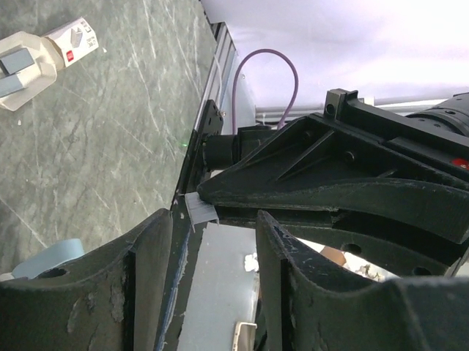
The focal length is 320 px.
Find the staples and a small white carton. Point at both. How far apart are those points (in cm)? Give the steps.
Staples: at (201, 210), depth: about 16.4 cm
Small white carton: at (26, 62), depth: about 25.0 cm
Gap across the image: about 18.2 cm
Depth gap = 25.0 - 16.4 = 8.6 cm
Total distance = sqrt(gap across the image^2 + depth gap^2) = sqrt(18.2^2 + 8.6^2) = 20.1 cm
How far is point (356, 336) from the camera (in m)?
0.04
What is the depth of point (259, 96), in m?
0.85
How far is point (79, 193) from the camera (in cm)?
31.9
